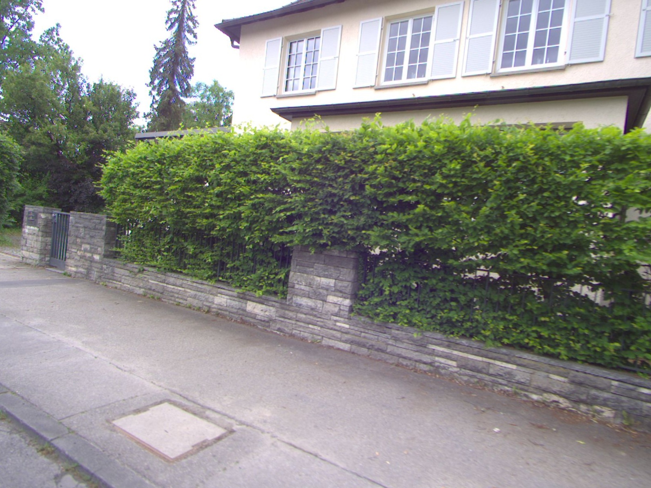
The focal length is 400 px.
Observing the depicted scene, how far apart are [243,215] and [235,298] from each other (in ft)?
4.15

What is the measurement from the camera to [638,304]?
158 inches

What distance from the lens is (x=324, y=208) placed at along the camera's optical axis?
17.2 feet

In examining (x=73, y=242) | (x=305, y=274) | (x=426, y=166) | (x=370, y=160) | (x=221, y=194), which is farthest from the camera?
(x=73, y=242)

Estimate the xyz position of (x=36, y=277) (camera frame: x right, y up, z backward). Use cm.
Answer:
(-613, -68, -854)

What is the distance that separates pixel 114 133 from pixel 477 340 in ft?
68.7

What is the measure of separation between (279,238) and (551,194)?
340cm

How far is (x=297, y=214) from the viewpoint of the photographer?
566 cm

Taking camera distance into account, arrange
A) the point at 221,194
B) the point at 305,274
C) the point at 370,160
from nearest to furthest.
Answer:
the point at 370,160 → the point at 305,274 → the point at 221,194

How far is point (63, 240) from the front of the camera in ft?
31.5

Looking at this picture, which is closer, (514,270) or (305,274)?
(514,270)

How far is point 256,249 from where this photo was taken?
633 cm

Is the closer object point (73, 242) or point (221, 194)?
point (221, 194)

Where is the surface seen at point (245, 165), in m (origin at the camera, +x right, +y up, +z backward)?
(-1.18, 1.11, -5.98)

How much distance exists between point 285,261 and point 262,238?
2.37 ft

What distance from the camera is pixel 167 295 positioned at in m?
7.24

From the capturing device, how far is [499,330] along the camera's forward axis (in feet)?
14.7

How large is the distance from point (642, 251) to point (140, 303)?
7023 mm

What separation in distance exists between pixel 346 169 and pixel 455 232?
5.21 feet

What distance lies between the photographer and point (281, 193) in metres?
6.22

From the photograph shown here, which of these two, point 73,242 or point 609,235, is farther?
point 73,242

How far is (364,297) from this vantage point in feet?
17.4

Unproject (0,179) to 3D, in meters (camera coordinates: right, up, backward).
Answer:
(-10.83, 2.07, -13.51)
